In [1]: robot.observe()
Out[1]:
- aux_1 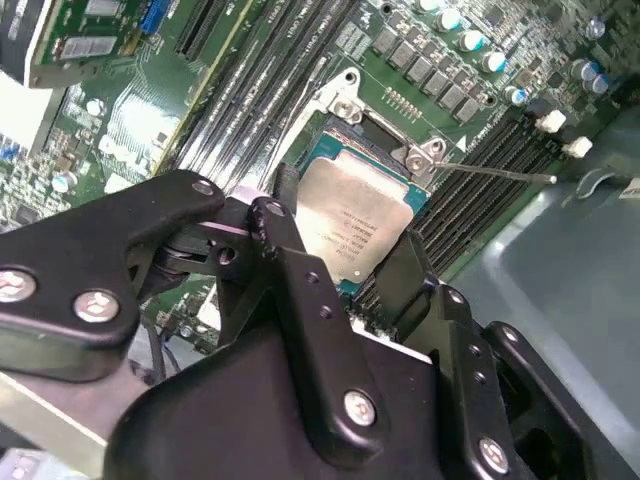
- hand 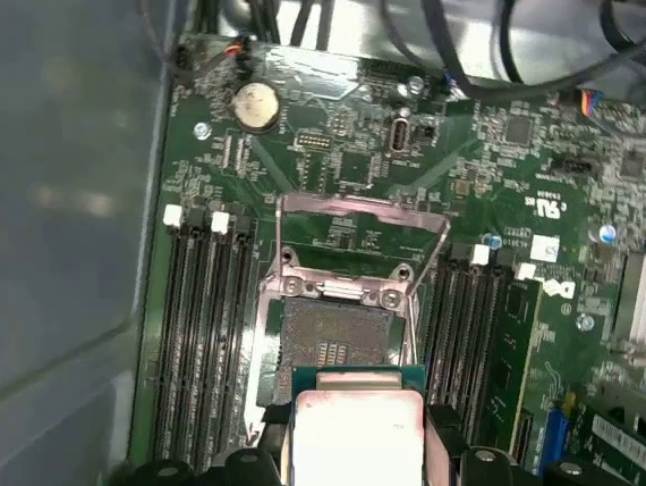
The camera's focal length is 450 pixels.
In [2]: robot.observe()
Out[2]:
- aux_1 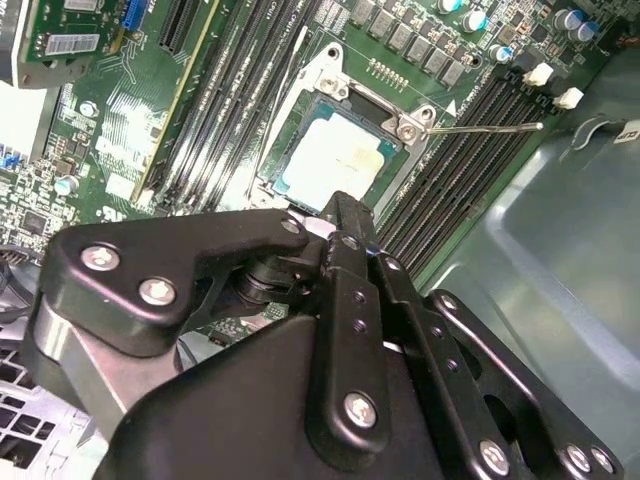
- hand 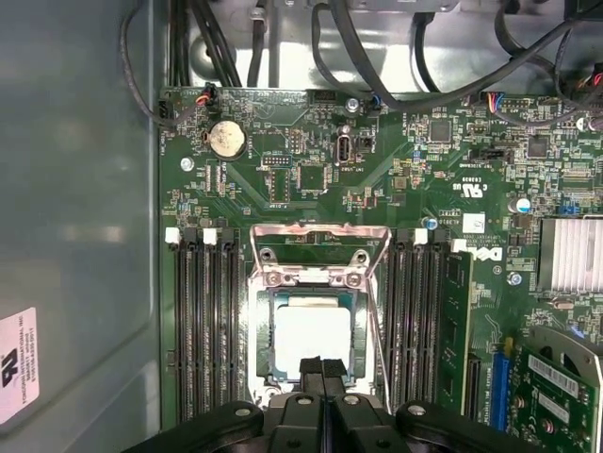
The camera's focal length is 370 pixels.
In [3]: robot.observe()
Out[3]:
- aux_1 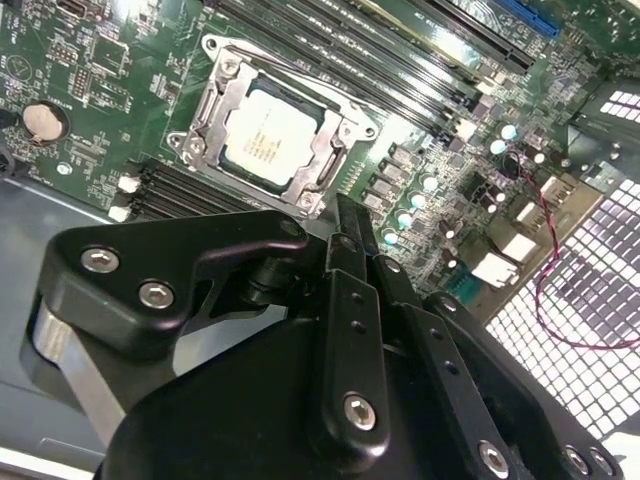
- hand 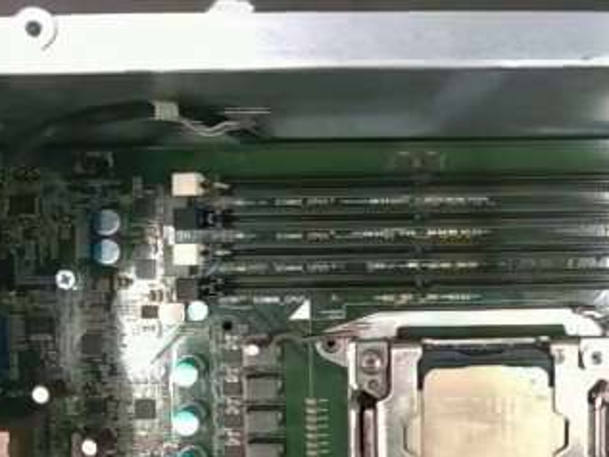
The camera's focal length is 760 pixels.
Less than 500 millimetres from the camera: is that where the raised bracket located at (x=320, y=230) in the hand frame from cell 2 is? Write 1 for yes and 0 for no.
1
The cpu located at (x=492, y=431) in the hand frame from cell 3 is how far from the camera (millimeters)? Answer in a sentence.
Looking through the camera, the cpu located at (x=492, y=431) in the hand frame from cell 3 is about 233 millimetres away.
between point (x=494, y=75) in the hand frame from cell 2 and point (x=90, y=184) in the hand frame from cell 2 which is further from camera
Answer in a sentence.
Depth comparison of point (x=494, y=75) in the hand frame from cell 2 and point (x=90, y=184) in the hand frame from cell 2: the farther is point (x=494, y=75) in the hand frame from cell 2.
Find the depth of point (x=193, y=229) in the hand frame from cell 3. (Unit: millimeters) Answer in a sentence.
The image puts point (x=193, y=229) in the hand frame from cell 3 at a depth of 229 millimetres.
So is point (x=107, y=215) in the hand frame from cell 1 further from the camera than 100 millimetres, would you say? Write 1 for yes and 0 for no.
1
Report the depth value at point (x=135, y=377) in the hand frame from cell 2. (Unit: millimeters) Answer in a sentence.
Looking through the camera, point (x=135, y=377) in the hand frame from cell 2 is about 203 millimetres away.
